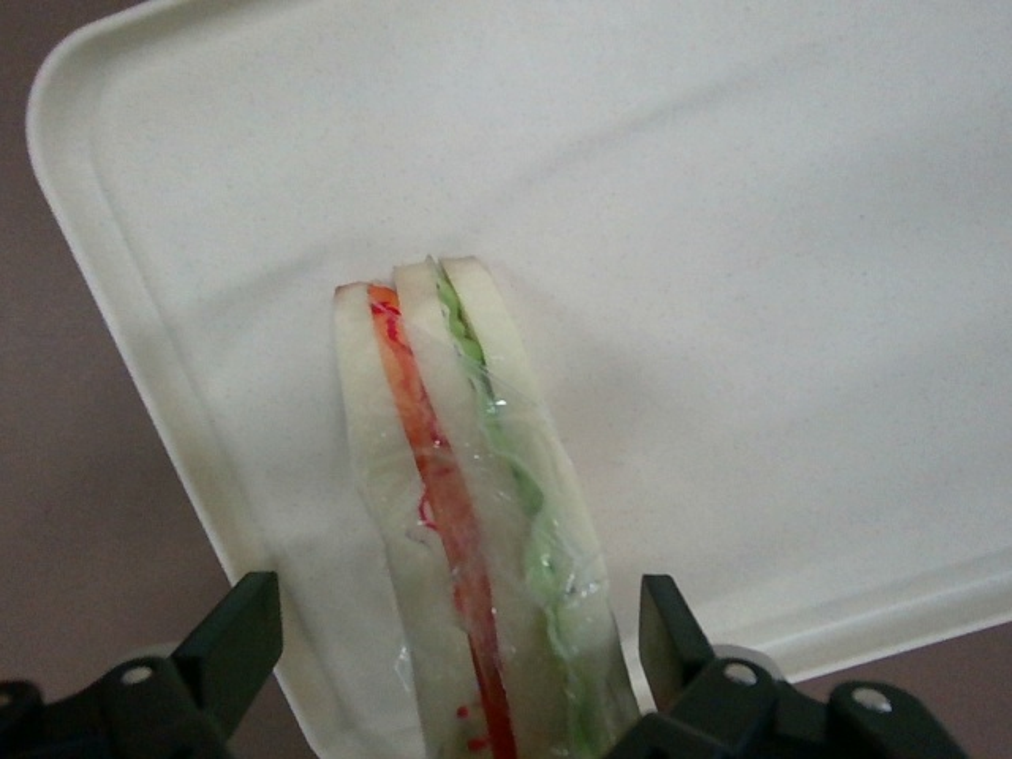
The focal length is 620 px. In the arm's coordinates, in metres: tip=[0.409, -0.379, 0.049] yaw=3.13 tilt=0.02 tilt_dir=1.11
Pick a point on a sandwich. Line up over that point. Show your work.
Sandwich: at (473, 524)
Going straight down, the gripper lands at: (464, 584)
Error right in the image ≈ 0.004 m
Error up in the image ≈ 0.024 m
Image right, in the arm's axes = (cos(yaw), sin(yaw)) = (cos(3.13), sin(3.13)) = (-1.000, 0.012)
Image up, in the arm's axes = (-sin(yaw), cos(yaw)) = (-0.012, -1.000)
Move = error right × image right + error up × image up = 0.004 × (-1.000, 0.012) + 0.024 × (-0.012, -1.000) = (-0.004, -0.024) m
Target = tip + move = (0.409, -0.379) + (-0.004, -0.024) = (0.405, -0.403) m
Distance to move = √((-0.004)² + (-0.024)²) = 0.024 m
Lined up already (within 0.02 m)? 0.024 ≥ 0.02, so no
